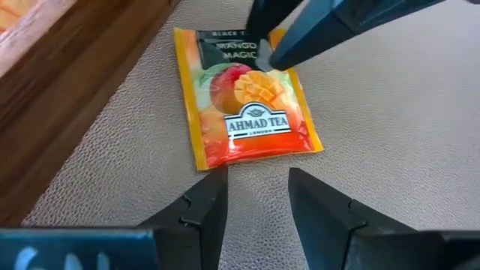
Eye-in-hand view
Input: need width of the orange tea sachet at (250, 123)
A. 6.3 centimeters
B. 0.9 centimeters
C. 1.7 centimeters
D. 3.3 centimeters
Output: A.
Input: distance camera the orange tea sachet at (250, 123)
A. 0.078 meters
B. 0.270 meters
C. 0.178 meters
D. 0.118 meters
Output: D.
